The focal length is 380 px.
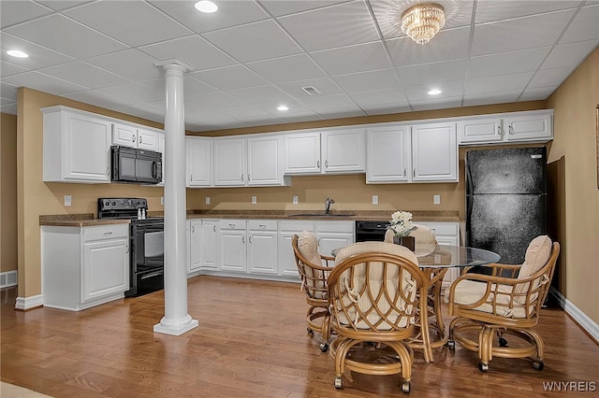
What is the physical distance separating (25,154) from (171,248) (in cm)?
218

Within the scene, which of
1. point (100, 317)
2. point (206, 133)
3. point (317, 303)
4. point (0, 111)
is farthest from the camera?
point (206, 133)

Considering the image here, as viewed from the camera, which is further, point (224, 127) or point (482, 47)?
point (224, 127)

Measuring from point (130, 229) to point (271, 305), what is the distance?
1.99 m

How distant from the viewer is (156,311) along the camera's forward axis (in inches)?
160

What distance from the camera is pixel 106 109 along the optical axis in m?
5.11

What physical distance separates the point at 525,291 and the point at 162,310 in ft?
11.1

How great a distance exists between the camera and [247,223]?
5.71 metres

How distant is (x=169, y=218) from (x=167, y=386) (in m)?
1.48

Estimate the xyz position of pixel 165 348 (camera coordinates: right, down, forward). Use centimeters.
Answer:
(-106, 118, 303)

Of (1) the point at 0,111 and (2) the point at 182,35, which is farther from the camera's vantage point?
(1) the point at 0,111

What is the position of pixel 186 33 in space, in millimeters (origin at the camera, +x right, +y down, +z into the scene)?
(-834, -1229, 2842)

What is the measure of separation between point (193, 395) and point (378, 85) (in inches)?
133

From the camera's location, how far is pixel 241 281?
18.3ft

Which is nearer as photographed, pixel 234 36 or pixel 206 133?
pixel 234 36

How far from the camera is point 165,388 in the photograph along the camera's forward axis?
2.39 meters

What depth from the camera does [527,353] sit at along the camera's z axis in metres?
2.58

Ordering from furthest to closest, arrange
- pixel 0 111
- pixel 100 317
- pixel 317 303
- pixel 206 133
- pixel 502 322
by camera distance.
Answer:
pixel 206 133 → pixel 0 111 → pixel 100 317 → pixel 317 303 → pixel 502 322

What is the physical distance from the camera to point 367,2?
242 centimetres

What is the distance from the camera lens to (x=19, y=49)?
3.12 meters

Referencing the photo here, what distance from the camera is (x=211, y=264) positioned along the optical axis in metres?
5.94

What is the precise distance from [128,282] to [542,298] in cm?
427

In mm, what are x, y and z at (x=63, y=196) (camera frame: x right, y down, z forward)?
(-2814, -28, 4574)
